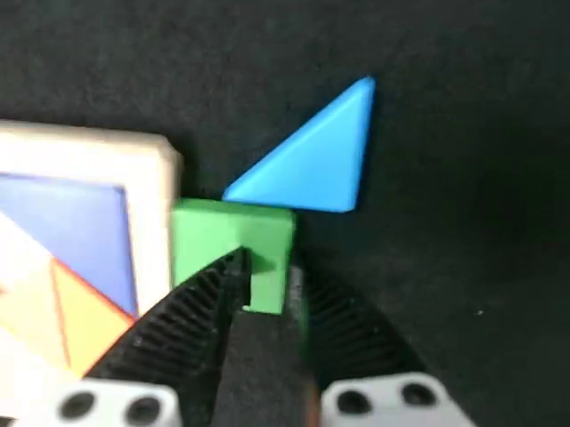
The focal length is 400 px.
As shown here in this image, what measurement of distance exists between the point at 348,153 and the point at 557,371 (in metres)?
0.113

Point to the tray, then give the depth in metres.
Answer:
(151, 205), 0.111 metres

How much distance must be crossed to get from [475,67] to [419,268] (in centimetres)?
5.8

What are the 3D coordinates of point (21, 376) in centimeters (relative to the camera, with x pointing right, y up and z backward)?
(-9.9, -6.5, -15.5)

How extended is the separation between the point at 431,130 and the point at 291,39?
4.1 centimetres

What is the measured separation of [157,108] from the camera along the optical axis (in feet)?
0.339

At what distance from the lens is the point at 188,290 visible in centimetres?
10.5

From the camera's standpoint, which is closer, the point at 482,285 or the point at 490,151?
the point at 490,151

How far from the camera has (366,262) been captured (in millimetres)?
122

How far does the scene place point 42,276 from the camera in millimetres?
127

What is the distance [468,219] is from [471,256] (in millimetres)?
13

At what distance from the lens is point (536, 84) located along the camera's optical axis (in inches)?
3.72

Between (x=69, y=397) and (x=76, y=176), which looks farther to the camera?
(x=76, y=176)

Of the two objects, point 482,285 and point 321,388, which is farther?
point 482,285

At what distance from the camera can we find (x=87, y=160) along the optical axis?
0.106 m

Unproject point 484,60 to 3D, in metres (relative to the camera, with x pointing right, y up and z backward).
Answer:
(0.047, 0.033, -0.093)

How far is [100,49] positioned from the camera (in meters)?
0.097

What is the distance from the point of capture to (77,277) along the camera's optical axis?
0.415 feet
